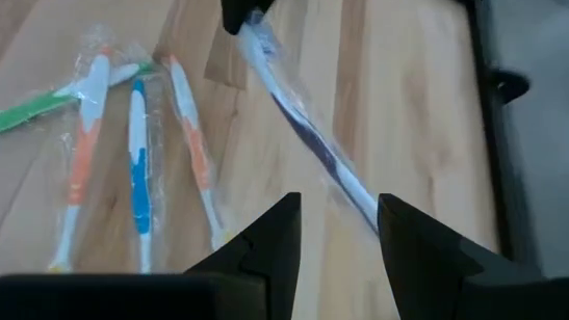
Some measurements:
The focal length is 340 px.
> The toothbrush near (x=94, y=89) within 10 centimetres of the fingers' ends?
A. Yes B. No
B
